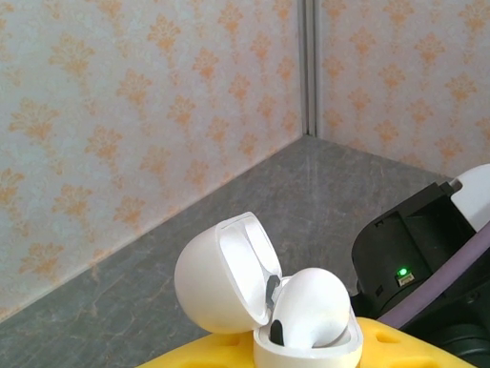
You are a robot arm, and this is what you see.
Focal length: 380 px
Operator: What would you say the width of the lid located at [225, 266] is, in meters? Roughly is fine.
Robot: Around 0.02m
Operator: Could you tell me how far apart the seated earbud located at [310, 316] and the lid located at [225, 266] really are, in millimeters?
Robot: Around 19mm
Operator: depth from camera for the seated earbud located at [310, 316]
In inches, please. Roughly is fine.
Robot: Around 3in
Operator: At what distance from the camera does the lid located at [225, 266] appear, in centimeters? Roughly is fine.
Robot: Around 6cm
